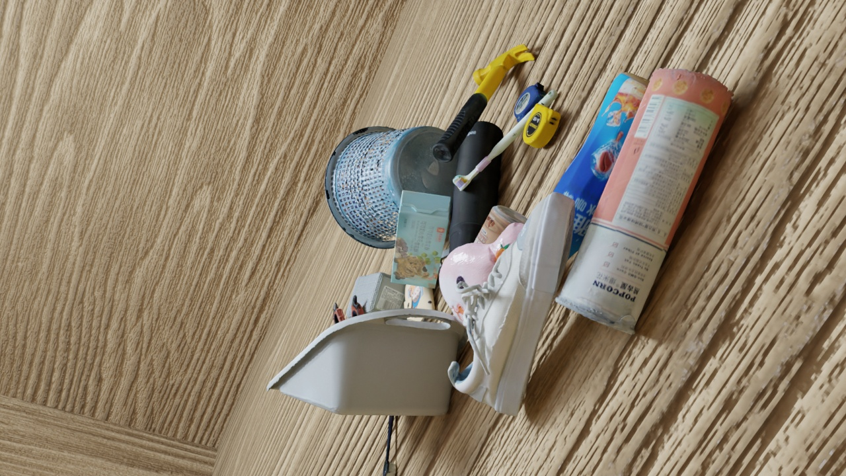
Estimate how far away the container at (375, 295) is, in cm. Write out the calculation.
Edge pixels: (348, 299), (404, 289)
Real size across the view ≈ 10.6 cm
Size in the image = sqrt((404 - 348)^2 + (299 - 289)^2) = 57 px
Focal length ≈ 610 px
Depth = focal length * real size / size in the image = 610 * 10.6 / 57 = 113.4 cm
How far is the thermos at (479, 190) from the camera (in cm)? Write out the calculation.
Edge pixels: (484, 121), (469, 242)
Real size across the view ≈ 17.9 cm
Size in the image = sqrt((484 - 469)^2 + (242 - 121)^2) = 122 px
Depth = focal length * real size / size in the image = 610 * 17.9 / 122 = 89.5 cm
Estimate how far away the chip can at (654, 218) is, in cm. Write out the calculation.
Edge pixels: (697, 73), (593, 320)
Real size across the view ≈ 22.8 cm
Size in the image = sqrt((697 - 593)^2 + (320 - 73)^2) = 268 px
Depth = focal length * real size / size in the image = 610 * 22.8 / 268 = 51.9 cm
